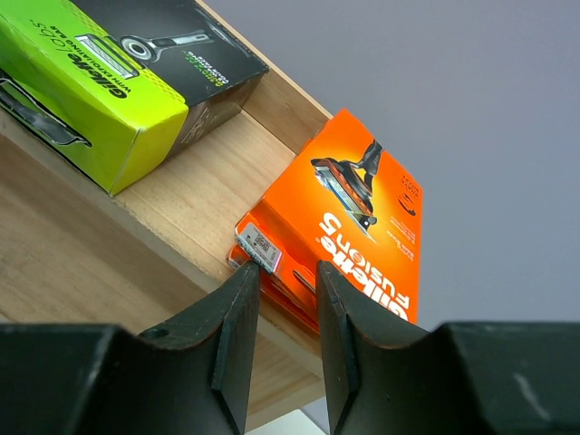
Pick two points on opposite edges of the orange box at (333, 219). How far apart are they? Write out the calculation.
Actual span ~ 10.0 cm
Opposite edges: (282, 174), (418, 293)
Span in pixels = sqrt((418 - 282)**2 + (293 - 174)**2) = 181 px
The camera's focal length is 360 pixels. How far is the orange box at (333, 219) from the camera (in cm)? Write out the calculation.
Distance = focal length * actual span / span in pixels = 360 * 10.0 / 181 = 19.9 cm
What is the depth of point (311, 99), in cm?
34.3
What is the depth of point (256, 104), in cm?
34.9
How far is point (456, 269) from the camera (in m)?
0.447
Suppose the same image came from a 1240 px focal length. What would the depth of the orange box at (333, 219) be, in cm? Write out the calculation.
Distance = focal length * actual span / span in pixels = 1240 * 10.0 / 181 = 68.5 cm
